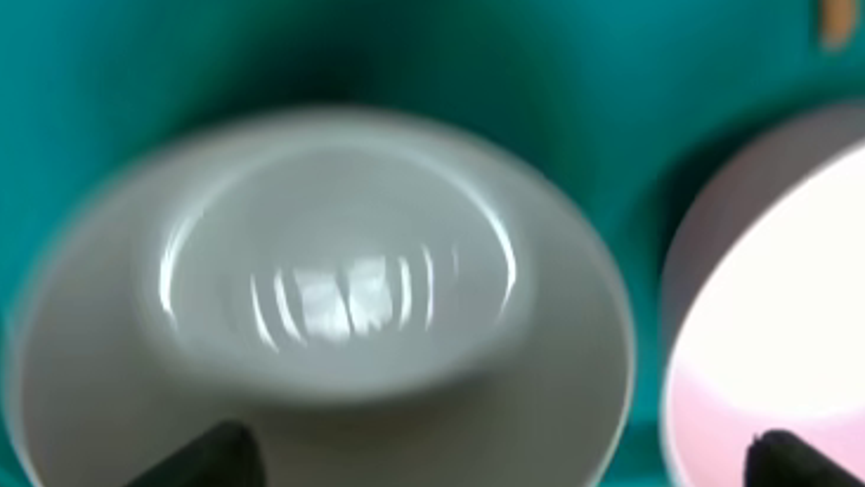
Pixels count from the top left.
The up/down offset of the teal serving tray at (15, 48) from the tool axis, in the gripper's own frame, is 1.0 inches up.
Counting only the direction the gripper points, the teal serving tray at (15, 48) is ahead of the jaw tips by 3.8 inches.
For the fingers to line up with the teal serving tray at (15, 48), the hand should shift 4.3 inches left.
